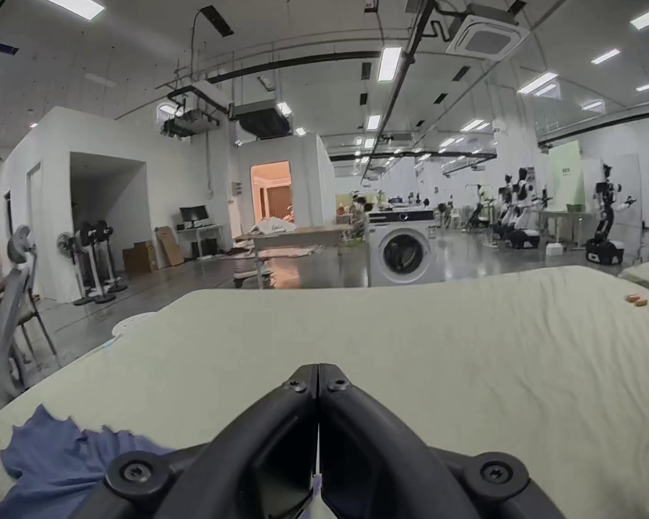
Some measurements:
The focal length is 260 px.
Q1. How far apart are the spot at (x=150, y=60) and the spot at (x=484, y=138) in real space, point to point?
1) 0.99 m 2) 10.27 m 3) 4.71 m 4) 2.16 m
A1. 2

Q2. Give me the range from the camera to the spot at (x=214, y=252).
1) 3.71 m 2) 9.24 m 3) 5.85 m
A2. 3

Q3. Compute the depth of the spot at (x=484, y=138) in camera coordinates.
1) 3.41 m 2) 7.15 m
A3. 2

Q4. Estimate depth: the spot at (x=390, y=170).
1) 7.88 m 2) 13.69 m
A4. 1

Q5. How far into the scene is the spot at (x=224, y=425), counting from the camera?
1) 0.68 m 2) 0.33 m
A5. 2

